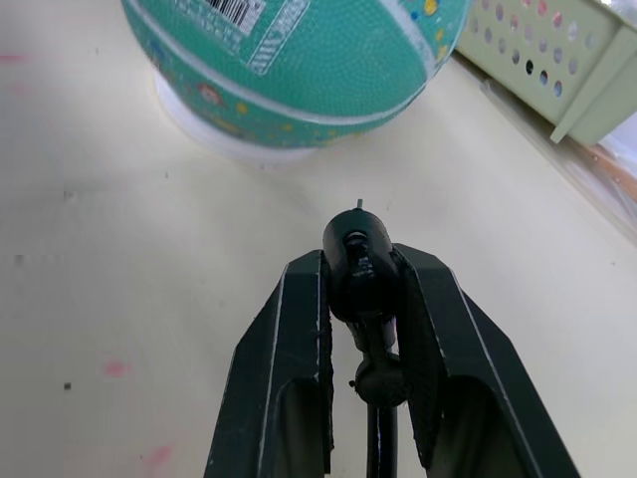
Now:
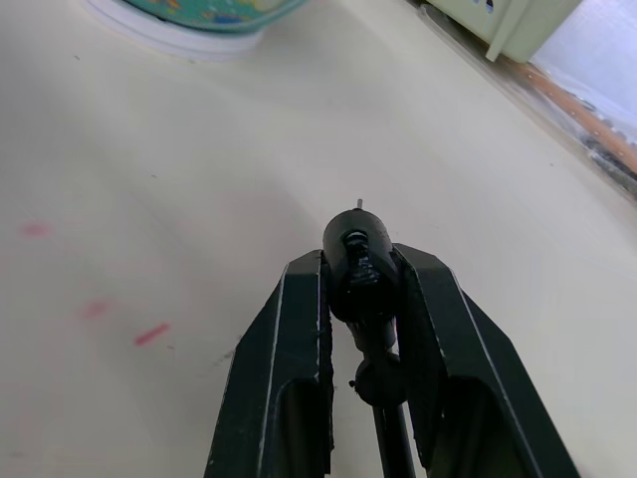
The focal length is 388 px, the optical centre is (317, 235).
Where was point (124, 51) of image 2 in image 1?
[201, 163]
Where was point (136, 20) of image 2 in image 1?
[215, 133]
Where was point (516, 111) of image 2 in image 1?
[578, 196]
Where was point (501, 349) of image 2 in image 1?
on the gripper
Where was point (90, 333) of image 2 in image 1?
out of view
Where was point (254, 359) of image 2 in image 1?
on the gripper
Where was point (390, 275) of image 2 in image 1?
on the gripper
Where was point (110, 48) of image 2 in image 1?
[190, 161]
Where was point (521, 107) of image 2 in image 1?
[584, 191]
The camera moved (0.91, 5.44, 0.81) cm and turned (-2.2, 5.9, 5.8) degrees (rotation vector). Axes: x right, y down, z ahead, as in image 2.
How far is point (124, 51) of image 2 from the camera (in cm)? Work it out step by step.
Same point in image 1: (201, 163)
Lens distortion: small
Corrected for the turn = (201, 163) rotated by (2.2, -5.9, -5.8) degrees = (147, 159)
Shift in y = 159 - 51 = 108 px
Pixels from centre = 159 - 235 = -76 px
Depth = (focal length × move down - pixels from centre × move ahead) / shift = (388 × 5.44 - (-76) × 0.81) / 108 = (2110.72 - (-61.56)) / 108 = 2172.28 / 108 = 20.1 cm
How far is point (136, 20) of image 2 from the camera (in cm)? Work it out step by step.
Same point in image 1: (215, 133)
Lens distortion: small
Corrected for the turn = (215, 133) rotated by (2.2, -5.9, -5.8) degrees = (158, 126)
Shift in y = 126 - 20 = 106 px
Pixels from centre = 126 - 235 = -109 px
Depth = (focal length × move down - pixels from centre × move ahead) / shift = (388 × 5.44 - (-109) × 0.81) / 106 = (2110.72 - (-88.29)) / 106 = 2199.01 / 106 = 20.7 cm
